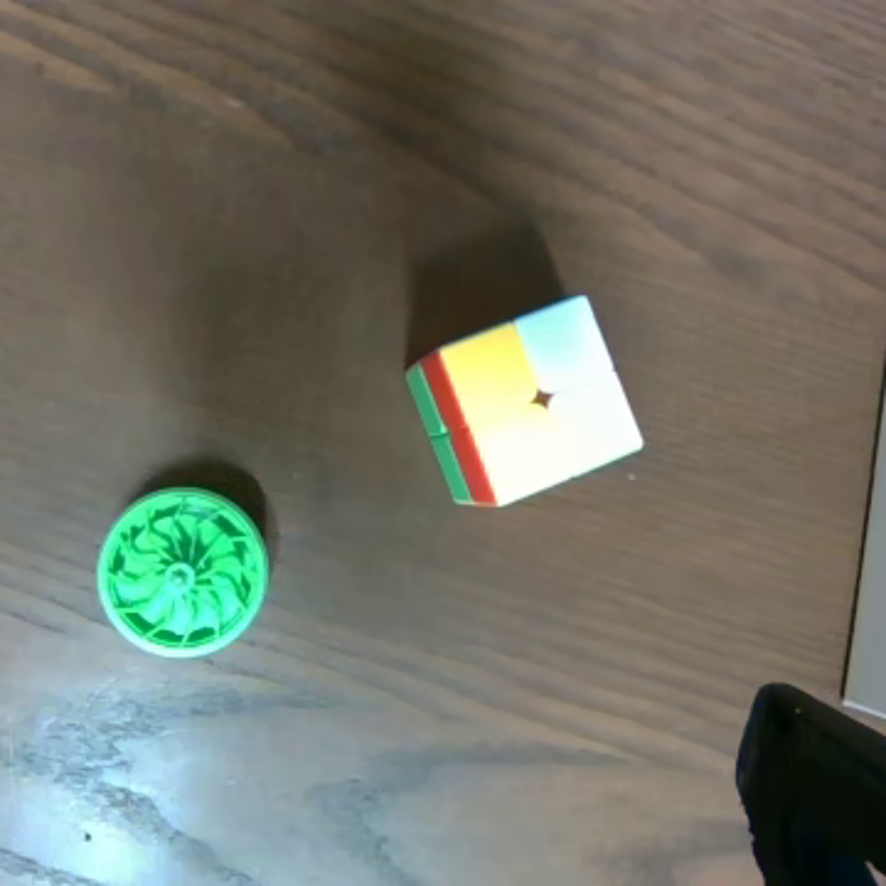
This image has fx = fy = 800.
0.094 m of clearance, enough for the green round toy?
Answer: yes
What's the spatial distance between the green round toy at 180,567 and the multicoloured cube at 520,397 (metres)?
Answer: 0.113
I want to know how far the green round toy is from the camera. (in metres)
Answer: 0.241
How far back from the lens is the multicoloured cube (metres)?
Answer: 0.232
